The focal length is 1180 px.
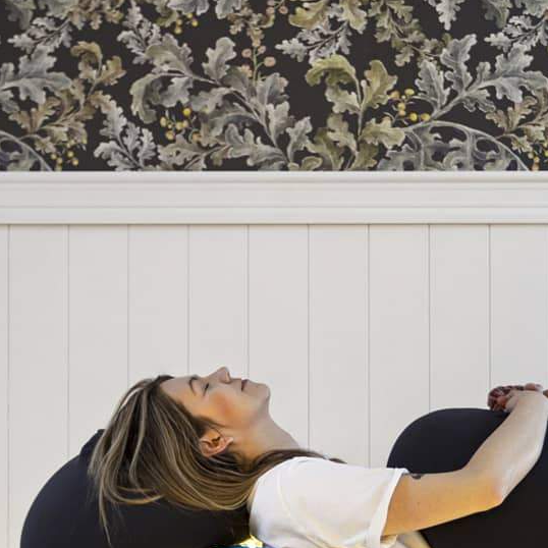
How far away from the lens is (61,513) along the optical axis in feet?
5.98

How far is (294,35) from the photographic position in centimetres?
265

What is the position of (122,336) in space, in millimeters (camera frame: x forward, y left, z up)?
(2639, 333, -140)

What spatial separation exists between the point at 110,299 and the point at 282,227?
413 millimetres

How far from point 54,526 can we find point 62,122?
1128 mm

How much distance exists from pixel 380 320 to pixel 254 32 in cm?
69

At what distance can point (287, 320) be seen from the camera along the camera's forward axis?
2605 millimetres

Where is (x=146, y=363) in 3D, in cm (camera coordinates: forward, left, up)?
(263, 28, -20)

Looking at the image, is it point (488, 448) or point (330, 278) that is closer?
point (488, 448)

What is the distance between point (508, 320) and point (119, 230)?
88cm

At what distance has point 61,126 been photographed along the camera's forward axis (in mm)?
2684

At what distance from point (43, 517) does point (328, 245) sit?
100 cm

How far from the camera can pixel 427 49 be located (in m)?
2.62

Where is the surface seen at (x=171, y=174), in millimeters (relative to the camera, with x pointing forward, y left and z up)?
(2623, 221, 214)

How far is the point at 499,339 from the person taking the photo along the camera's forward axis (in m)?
2.56

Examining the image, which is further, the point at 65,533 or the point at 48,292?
the point at 48,292

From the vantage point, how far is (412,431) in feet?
6.17

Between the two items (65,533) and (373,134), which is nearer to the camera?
(65,533)

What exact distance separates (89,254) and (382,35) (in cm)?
80

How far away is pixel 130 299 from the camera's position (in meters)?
2.64

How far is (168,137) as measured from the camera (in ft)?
8.71
